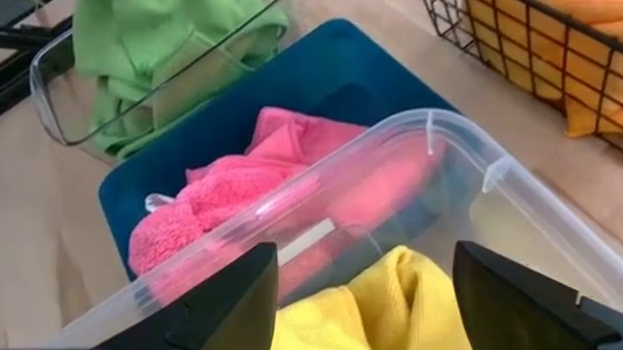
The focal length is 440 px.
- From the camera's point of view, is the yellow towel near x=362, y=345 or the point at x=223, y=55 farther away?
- The point at x=223, y=55
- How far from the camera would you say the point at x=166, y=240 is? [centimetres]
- 26.9 centimetres
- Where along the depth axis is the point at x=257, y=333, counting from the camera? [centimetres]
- 8.4 centimetres
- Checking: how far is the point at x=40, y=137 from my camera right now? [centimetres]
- 53.6 centimetres
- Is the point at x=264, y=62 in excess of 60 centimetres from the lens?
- No
